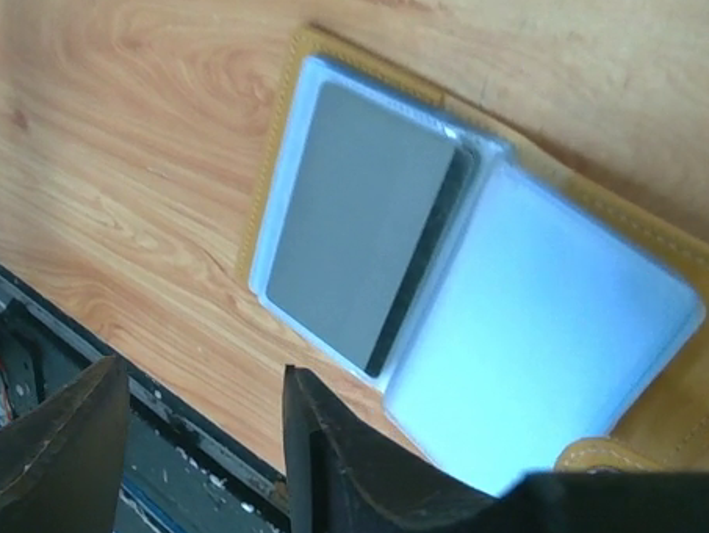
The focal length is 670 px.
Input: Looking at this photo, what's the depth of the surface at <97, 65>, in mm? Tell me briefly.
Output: Close to 300 millimeters.
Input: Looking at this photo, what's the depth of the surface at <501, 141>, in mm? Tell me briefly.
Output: Close to 188 millimeters.
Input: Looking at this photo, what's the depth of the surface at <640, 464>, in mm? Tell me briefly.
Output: Close to 163 millimeters.
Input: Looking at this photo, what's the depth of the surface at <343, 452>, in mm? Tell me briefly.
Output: Close to 91 millimeters.
